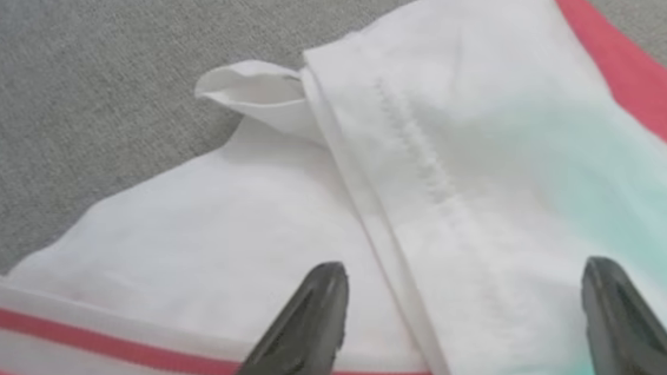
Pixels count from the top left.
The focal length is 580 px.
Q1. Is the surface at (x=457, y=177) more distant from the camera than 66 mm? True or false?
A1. true

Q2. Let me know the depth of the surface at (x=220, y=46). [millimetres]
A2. 202 mm

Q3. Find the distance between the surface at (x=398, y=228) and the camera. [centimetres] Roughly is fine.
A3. 13 cm

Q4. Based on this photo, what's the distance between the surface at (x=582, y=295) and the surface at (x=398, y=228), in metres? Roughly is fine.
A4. 0.04 m

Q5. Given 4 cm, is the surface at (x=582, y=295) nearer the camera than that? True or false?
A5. false

